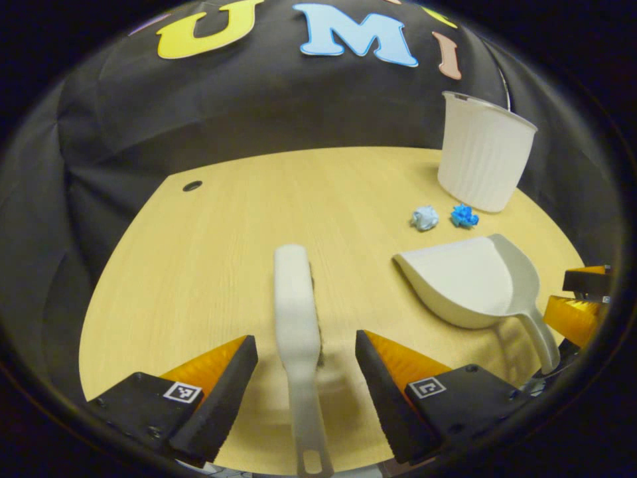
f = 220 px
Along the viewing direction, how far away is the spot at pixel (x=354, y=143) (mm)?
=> 587
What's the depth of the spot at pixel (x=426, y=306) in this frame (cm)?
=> 21.8
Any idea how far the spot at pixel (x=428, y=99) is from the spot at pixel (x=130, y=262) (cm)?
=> 91.0
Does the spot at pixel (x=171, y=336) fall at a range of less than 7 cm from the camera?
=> no
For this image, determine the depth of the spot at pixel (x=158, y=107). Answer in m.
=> 0.355
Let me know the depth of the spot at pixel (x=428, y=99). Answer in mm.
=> 454
